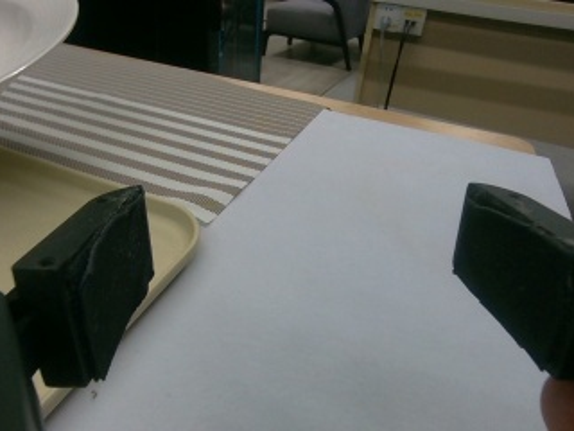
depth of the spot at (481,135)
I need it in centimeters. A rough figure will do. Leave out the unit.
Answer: 47
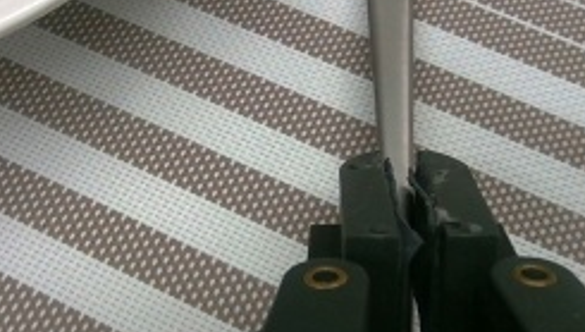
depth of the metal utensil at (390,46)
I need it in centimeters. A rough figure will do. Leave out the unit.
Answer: 12
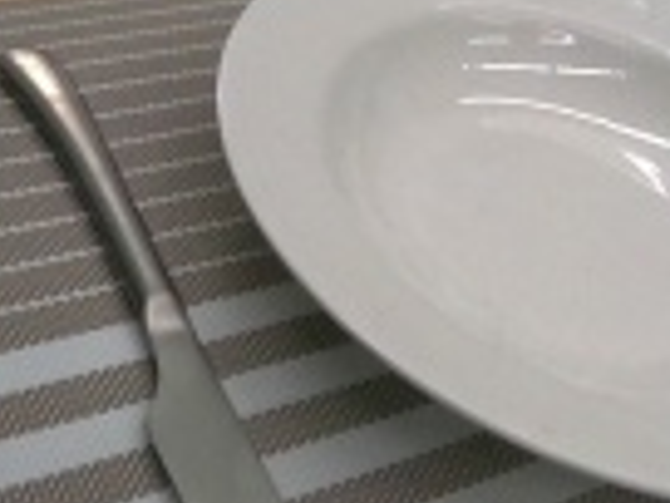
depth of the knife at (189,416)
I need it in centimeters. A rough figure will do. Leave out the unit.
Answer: 24
